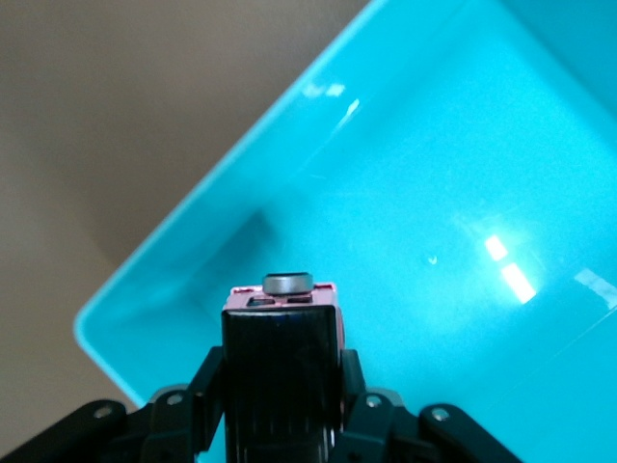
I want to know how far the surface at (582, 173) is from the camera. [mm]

Around 244 mm.

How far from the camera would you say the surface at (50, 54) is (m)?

Around 0.29 m.

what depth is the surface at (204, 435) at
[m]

Around 0.12 m.

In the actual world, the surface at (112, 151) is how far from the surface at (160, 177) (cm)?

Around 4 cm.

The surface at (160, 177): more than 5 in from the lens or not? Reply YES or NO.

YES.

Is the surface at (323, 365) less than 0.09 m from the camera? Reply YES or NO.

NO.

